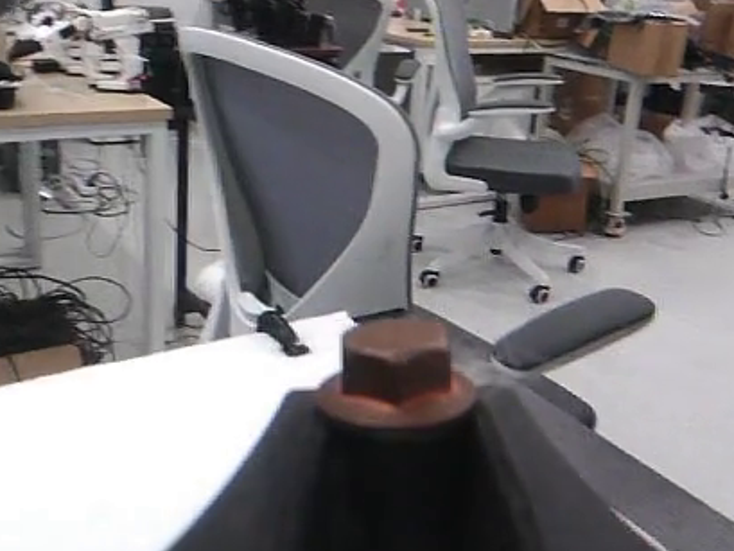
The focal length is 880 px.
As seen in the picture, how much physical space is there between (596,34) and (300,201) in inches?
109.67

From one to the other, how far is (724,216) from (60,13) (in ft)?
9.775

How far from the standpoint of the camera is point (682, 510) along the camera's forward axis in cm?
62.1

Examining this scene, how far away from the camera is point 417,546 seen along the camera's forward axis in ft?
0.352

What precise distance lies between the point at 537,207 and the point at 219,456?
113.44 inches

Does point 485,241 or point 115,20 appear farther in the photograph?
point 485,241

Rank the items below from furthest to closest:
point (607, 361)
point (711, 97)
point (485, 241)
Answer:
point (711, 97) > point (485, 241) > point (607, 361)

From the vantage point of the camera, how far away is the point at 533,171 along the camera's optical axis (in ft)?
9.808

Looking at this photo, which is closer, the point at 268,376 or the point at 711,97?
the point at 268,376

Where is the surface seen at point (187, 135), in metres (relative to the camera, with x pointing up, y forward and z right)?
(0.369, 2.308, -0.472)

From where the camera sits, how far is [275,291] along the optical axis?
135.2cm

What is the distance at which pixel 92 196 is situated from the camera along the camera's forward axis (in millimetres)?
3552

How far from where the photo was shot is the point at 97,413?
71.1cm

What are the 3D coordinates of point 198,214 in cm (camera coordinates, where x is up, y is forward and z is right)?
(20.5, 295.0, -56.4)

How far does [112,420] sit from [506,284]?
2.467 meters

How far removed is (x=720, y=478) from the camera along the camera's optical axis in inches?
77.97

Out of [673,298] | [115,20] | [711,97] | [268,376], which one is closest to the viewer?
[268,376]

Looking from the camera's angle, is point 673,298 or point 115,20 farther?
point 673,298

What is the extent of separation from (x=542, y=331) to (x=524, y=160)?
2076 mm

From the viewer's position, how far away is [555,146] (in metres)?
3.307

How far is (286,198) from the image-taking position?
1224 millimetres

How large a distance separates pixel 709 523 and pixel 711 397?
73.20 inches

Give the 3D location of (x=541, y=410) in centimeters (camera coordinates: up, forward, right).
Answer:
(-11.3, 74.9, 14.7)
